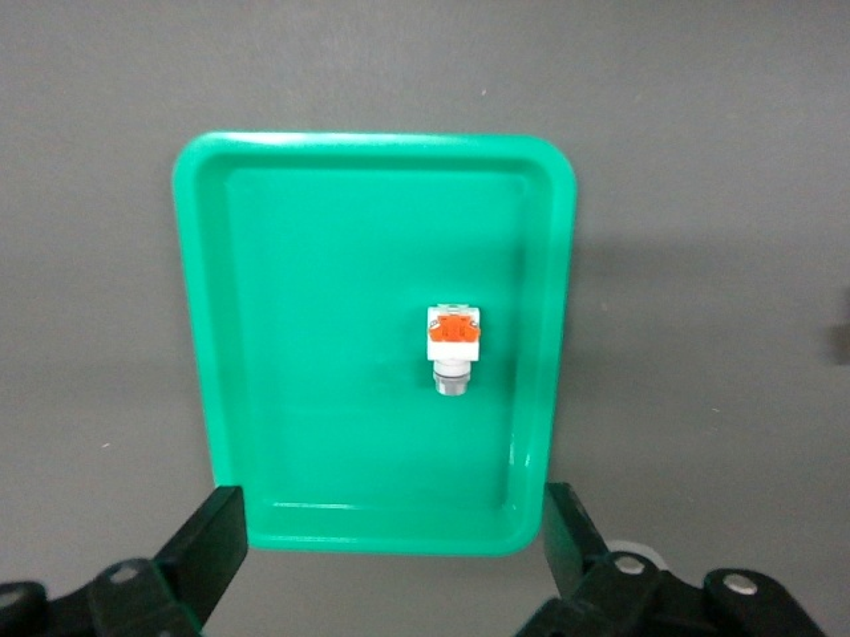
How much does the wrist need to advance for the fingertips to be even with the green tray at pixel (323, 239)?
The green tray at pixel (323, 239) is 219 millimetres ahead.
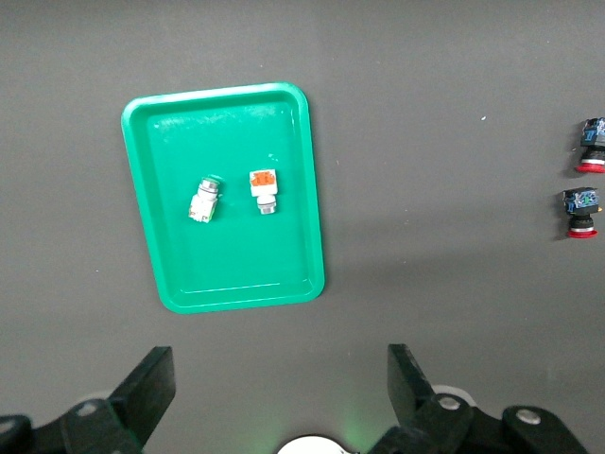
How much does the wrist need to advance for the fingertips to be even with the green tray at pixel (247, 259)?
The green tray at pixel (247, 259) is 430 millimetres ahead.
